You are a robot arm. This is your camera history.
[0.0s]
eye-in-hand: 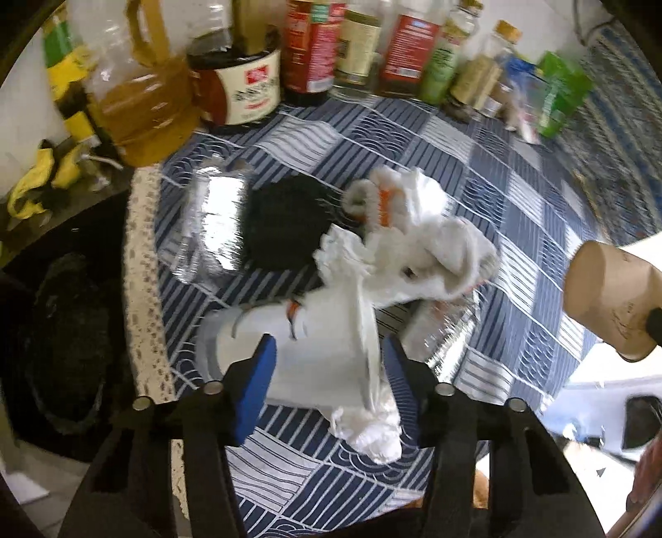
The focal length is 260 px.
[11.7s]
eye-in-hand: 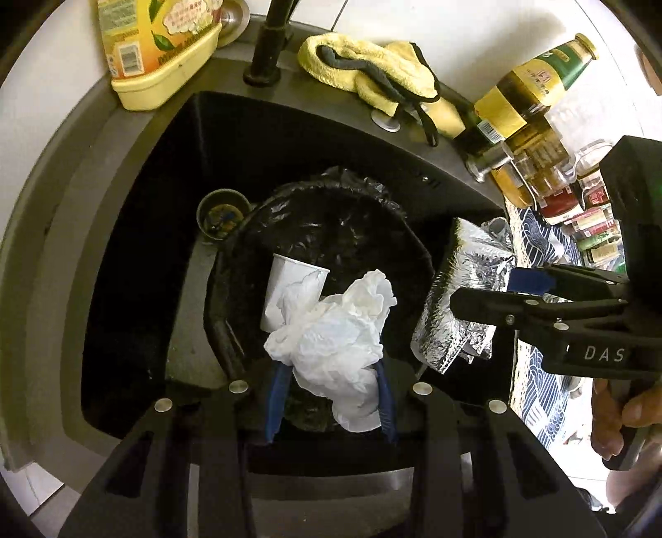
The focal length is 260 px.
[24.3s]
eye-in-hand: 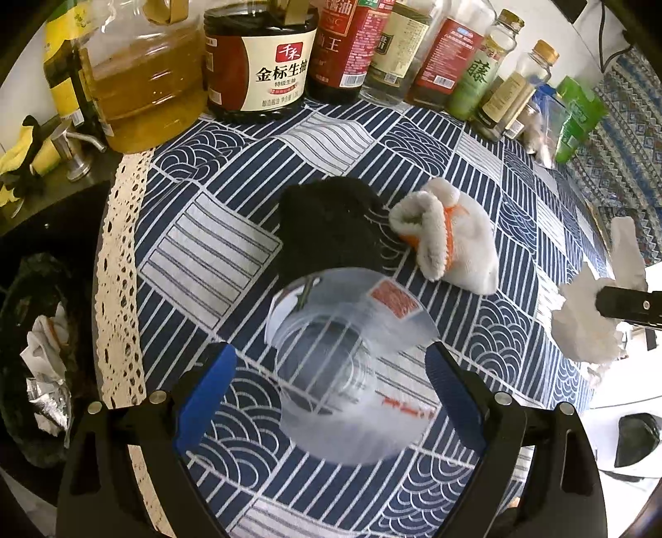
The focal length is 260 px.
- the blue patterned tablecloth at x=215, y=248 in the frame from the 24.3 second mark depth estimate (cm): 15.4
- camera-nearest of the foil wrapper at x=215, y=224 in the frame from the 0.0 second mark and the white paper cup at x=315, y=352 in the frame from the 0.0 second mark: white paper cup
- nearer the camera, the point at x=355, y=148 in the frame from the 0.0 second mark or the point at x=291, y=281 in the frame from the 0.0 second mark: point at x=291, y=281 in the frame from the 0.0 second mark
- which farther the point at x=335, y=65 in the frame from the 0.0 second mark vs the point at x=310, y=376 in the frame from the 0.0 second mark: point at x=335, y=65 in the frame from the 0.0 second mark
